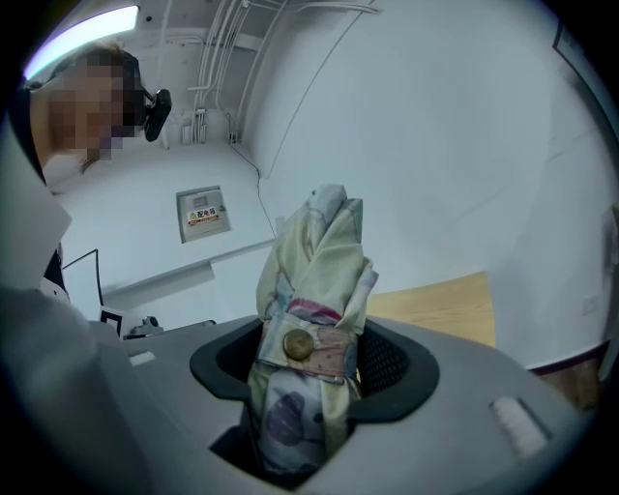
What's the camera depth reading for the folded umbrella at column 314, row 281 in millimeters? Number only. -> 73
How far from the camera would you say the point at column 293, row 253 is in millimeters? Number only. -> 85
Now find how far the folded umbrella at column 314, row 281 is from the point at column 250, row 146. Give it in millimeters. Number only. -> 2131
Quick one: depth of the point at column 216, row 138 in millimeters? Number only. -> 1460
From where this photo was taken, how far away is the point at column 250, row 146 in millimeters? Number only. -> 1584
